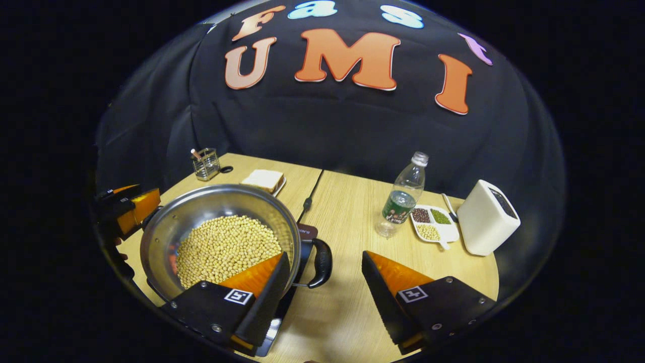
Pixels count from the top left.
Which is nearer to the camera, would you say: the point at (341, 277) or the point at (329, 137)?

That's the point at (341, 277).

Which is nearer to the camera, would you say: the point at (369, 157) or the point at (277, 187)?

That's the point at (277, 187).

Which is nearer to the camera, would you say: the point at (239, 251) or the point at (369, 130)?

That's the point at (239, 251).

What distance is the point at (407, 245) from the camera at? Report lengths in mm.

327 mm from the camera.

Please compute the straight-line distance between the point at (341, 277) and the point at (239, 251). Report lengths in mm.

Somewhere around 190 mm.

